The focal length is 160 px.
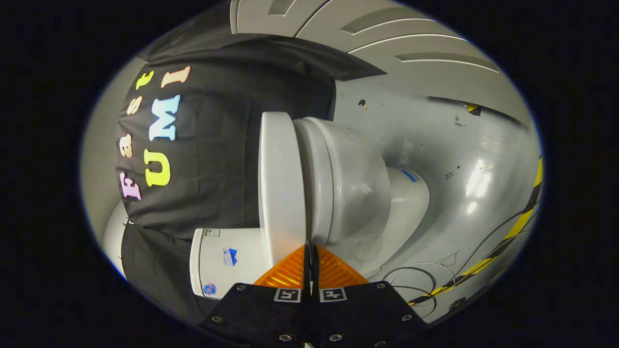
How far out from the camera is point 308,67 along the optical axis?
33.12 inches

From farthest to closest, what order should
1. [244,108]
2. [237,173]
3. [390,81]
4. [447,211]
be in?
[237,173], [244,108], [390,81], [447,211]

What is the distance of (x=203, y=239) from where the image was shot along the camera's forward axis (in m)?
0.443

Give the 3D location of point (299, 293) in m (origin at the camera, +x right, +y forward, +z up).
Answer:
(-0.008, 0.063, -0.069)

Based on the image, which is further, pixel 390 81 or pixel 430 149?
pixel 390 81

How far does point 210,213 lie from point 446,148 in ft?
4.844

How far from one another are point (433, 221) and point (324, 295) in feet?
1.651

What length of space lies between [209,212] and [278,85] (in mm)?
1203

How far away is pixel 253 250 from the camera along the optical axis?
0.464m

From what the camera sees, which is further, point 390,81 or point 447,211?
point 390,81

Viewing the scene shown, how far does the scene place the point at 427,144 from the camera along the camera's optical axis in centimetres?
42.7

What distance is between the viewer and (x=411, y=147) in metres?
0.483

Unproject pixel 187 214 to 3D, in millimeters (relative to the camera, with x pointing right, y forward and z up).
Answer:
(-1042, 960, -317)

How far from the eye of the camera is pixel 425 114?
16.44 inches

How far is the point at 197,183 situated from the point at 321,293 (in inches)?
48.44

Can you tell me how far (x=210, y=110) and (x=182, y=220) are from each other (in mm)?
1028

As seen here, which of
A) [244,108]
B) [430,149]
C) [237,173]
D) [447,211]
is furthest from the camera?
[237,173]

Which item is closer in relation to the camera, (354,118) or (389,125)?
(389,125)

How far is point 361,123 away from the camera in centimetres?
72.0

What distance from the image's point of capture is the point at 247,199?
1107 millimetres

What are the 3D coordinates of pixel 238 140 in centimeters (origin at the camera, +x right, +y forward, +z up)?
(-51.3, 94.0, 30.8)

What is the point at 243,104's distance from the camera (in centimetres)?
85.5

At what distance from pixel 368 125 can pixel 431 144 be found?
1.099 feet
